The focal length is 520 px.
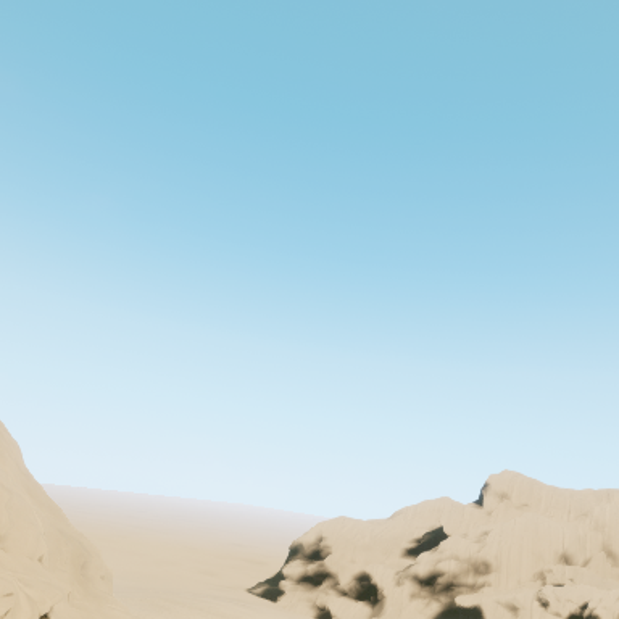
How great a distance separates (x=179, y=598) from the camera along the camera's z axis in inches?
1909

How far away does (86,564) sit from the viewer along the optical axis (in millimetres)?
32152

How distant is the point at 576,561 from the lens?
64695mm

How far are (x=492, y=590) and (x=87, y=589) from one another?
2015 inches

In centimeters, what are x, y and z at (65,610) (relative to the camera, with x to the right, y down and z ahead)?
(-1317, 1639, 2609)

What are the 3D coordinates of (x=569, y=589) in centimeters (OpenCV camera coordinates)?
(2964, 3198, 5337)

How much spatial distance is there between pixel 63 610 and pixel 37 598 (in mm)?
6675

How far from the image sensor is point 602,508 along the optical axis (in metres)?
70.1

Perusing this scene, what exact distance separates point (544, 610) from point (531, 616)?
5.55ft

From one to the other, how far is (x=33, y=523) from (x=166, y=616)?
21.9m

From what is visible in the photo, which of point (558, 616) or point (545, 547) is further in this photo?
point (545, 547)

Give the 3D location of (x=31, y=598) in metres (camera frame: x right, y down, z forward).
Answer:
(-11.61, 12.22, 20.32)

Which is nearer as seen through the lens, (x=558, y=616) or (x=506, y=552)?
(x=558, y=616)

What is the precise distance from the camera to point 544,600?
53.3 metres

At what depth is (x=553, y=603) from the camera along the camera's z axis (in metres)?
52.2

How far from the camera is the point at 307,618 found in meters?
71.0

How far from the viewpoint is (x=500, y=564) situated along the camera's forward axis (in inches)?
2460

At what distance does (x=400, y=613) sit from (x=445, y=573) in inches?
327

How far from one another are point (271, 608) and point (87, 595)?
166 ft

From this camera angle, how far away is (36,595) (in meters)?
20.7
